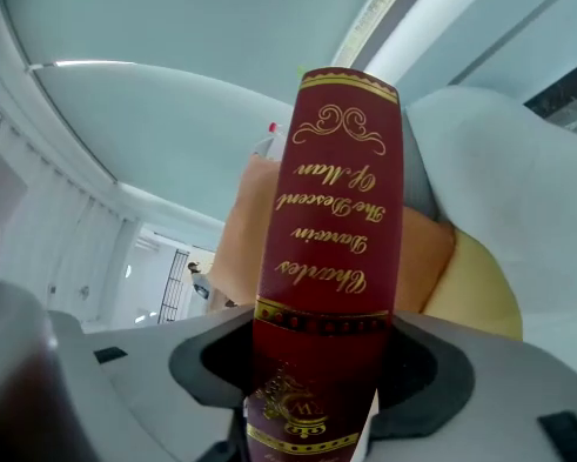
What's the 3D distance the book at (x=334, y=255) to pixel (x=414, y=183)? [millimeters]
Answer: 323
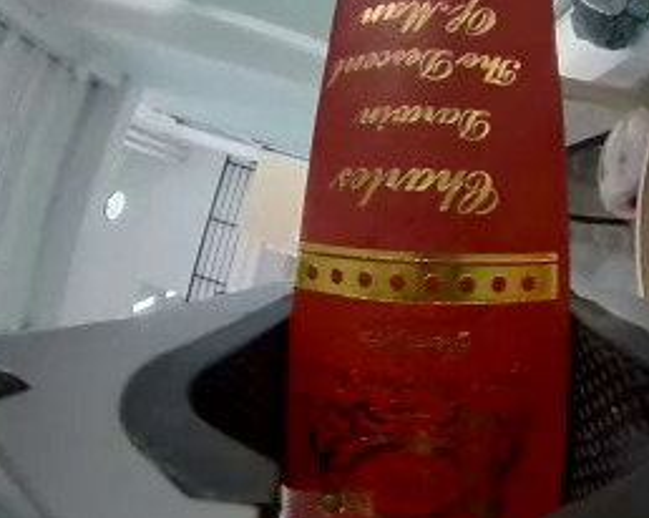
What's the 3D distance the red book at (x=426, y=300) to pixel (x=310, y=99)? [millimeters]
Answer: 1786
